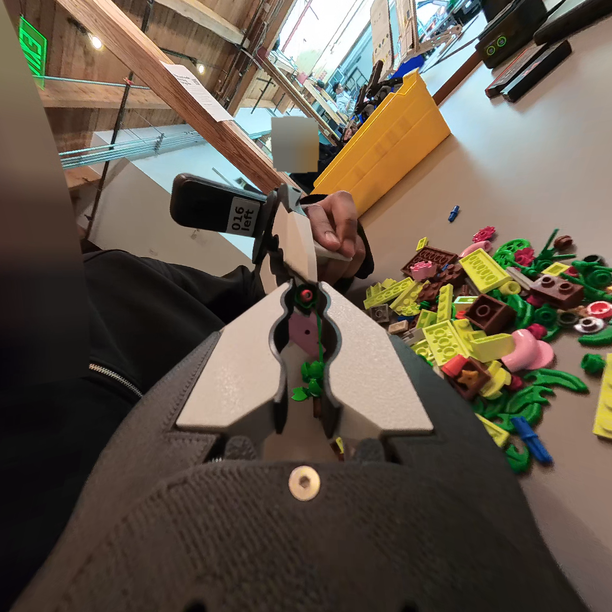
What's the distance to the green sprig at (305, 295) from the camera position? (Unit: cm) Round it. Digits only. 15
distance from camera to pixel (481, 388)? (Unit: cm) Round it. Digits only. 12
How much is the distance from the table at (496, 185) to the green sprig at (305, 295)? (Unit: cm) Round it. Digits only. 21
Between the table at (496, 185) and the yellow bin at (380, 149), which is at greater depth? yellow bin
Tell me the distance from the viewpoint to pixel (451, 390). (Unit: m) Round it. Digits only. 0.07
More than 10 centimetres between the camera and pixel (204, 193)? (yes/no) Yes.
